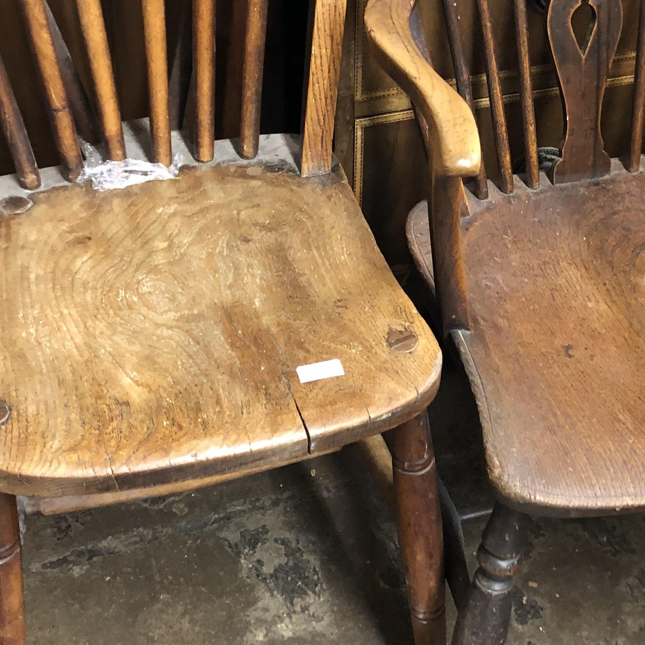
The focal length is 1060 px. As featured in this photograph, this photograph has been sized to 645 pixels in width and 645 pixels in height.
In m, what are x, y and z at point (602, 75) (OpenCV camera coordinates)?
(0.36, -0.32, 1.31)

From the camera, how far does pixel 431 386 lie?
1031 mm

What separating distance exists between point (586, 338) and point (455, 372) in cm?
16

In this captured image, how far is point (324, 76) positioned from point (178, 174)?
220mm

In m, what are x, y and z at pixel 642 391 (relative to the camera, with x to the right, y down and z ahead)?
(0.33, 0.07, 1.09)

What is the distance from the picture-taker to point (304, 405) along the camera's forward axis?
1.01m

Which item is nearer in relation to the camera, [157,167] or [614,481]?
[614,481]

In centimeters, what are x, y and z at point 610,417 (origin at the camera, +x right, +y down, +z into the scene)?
(29, 10, 106)

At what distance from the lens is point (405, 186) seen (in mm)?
1602

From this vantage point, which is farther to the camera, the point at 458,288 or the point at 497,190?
the point at 497,190

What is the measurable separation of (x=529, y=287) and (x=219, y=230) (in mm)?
363

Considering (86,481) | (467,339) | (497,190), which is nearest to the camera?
(86,481)

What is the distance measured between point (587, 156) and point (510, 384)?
41 centimetres

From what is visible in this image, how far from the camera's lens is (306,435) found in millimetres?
990

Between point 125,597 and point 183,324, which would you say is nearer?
point 183,324

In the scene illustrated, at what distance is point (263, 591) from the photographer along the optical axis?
58.8 inches

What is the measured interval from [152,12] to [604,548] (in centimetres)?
96

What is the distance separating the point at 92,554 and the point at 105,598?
0.26ft

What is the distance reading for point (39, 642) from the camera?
1.45m

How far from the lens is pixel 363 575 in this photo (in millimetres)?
1506

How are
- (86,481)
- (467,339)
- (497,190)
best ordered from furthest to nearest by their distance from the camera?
(497,190), (467,339), (86,481)

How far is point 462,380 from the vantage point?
4.93 ft

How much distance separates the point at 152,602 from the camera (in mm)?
1483
